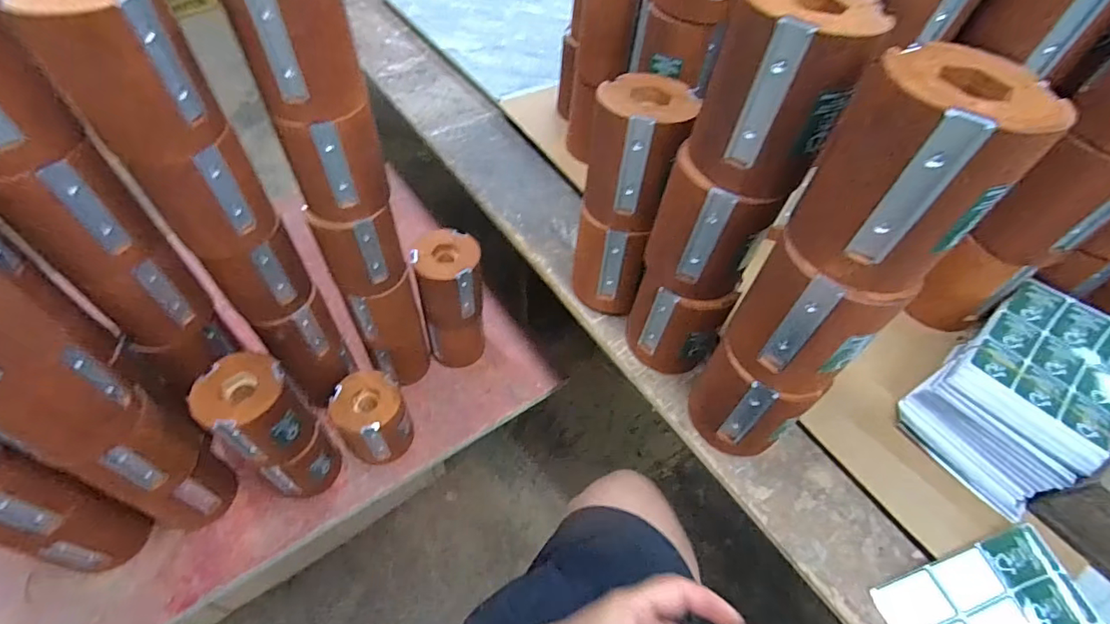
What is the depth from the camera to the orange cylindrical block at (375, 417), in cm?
60.4
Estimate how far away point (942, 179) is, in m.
0.22
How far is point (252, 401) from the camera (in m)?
0.47
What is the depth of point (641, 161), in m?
0.37
